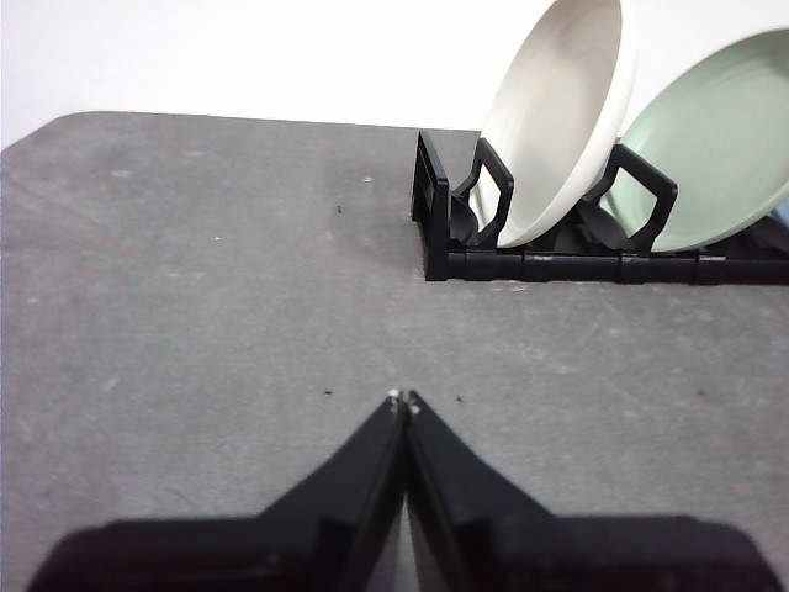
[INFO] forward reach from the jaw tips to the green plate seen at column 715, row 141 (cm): 36.5
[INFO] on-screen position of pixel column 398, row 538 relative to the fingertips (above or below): below
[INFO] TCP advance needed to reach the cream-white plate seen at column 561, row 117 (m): 0.335
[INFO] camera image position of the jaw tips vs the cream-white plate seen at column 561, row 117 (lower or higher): lower
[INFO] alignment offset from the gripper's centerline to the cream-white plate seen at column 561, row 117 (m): right: 0.121 and up: 0.050
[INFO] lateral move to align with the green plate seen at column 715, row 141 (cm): right: 25.7
